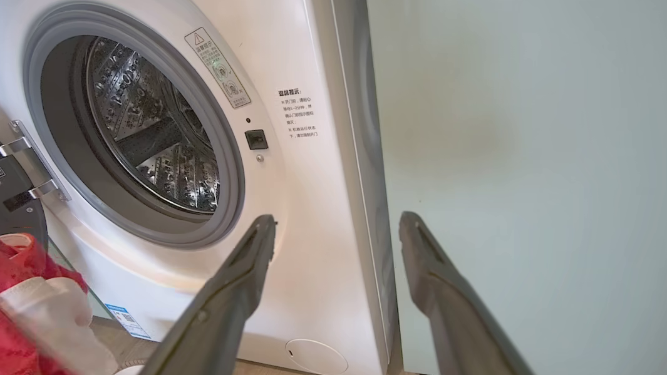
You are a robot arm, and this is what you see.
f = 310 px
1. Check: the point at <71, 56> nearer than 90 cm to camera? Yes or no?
yes
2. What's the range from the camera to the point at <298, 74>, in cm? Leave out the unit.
26.8
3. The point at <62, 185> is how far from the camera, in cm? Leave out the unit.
48.7
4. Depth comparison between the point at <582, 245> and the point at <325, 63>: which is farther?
point at <582, 245>
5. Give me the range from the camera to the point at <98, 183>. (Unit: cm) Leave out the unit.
49.6
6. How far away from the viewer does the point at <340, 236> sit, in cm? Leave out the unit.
36.6
